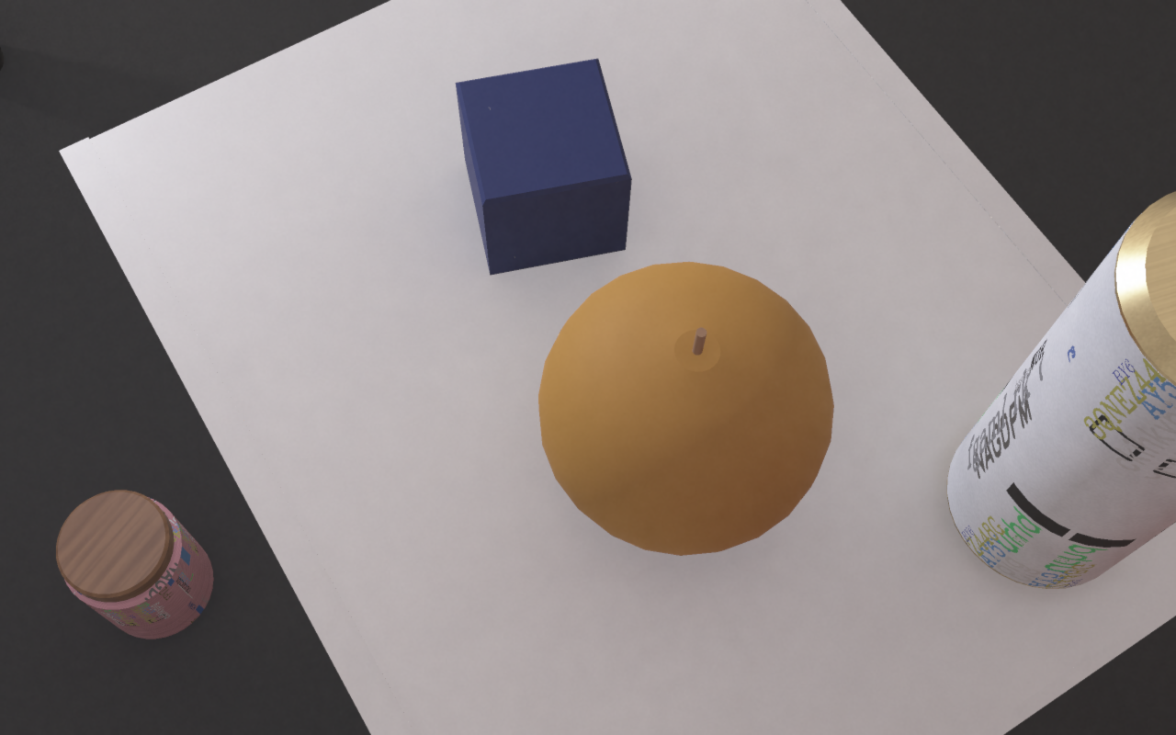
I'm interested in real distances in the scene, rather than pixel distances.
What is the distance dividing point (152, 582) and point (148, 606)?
0.026m

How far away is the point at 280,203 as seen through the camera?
0.414 metres

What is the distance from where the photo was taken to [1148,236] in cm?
25.9

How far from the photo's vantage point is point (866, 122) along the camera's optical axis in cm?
43.0

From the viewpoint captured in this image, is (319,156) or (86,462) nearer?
(319,156)

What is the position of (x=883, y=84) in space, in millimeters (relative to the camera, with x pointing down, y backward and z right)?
(-95, -436, 99)

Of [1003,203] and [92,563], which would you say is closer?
[1003,203]

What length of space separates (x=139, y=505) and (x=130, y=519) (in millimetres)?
10

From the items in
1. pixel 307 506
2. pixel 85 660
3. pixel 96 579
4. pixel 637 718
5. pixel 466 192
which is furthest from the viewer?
pixel 85 660

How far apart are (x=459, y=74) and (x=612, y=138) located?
0.085 meters

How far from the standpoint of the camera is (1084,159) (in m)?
1.098

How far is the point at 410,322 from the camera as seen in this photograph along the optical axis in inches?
15.63

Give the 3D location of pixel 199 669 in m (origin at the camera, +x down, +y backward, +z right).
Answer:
(0.212, -0.910, -0.272)

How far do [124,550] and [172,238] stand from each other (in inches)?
18.92

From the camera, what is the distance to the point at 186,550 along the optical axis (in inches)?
33.94

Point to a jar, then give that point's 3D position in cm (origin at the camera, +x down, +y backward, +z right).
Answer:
(134, 564), at (12.6, -82.7, -28.9)

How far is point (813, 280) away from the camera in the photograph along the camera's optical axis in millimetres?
405

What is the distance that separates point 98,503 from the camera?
0.843 m
